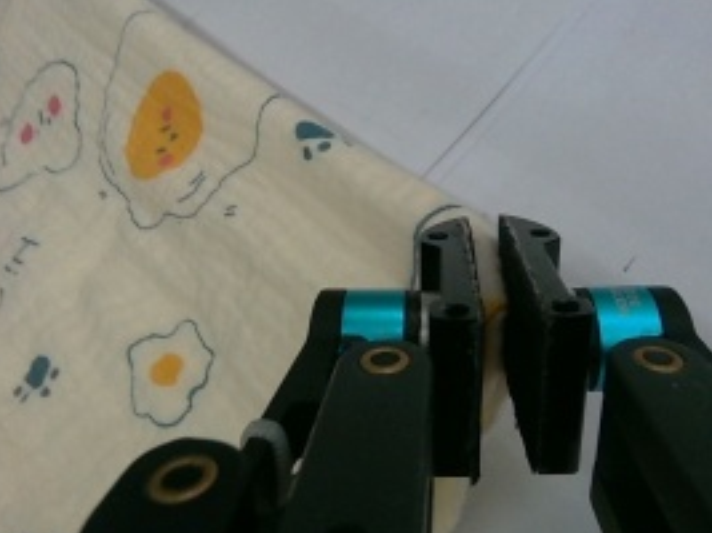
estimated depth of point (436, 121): 17 cm
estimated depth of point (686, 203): 12 cm
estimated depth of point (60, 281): 20 cm
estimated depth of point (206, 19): 24 cm
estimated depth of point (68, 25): 24 cm
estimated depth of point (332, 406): 6 cm
